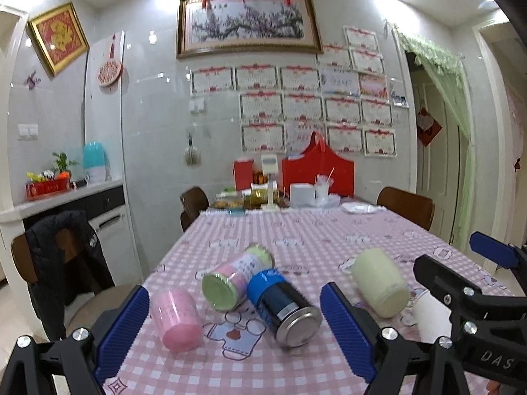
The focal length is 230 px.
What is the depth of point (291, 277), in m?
0.429
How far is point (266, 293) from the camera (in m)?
0.286
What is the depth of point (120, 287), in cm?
95.3
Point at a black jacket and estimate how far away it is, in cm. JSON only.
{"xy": [58, 284], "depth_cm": 67.3}
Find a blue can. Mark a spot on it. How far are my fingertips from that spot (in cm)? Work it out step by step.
Where the fingertips would meet: pixel (232, 283), depth ~ 13.1 cm
Blue can: pixel (294, 321), depth ~ 23.3 cm
Ahead = object depth - fingertip depth = 23.3 - 13.1 = 10.2 cm
Right of the fingertips ~ 6.9 cm
Down from the fingertips ~ 7.5 cm
Total distance = sqrt(ahead**2 + right**2 + down**2) = sqrt(10.2**2 + 6.9**2 + 7.5**2) = 14.4 cm
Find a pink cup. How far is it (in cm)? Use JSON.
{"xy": [173, 309], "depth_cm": 26.5}
